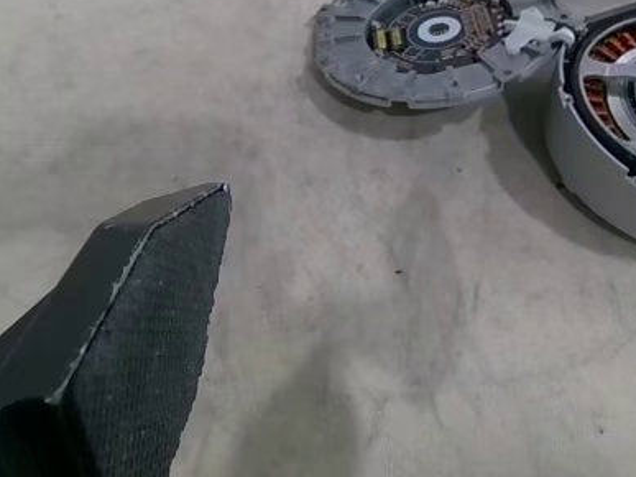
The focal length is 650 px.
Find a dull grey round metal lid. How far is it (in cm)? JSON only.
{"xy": [434, 32], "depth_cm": 23.3}
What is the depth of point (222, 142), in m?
0.210
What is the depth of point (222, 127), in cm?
21.4
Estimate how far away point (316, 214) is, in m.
0.196
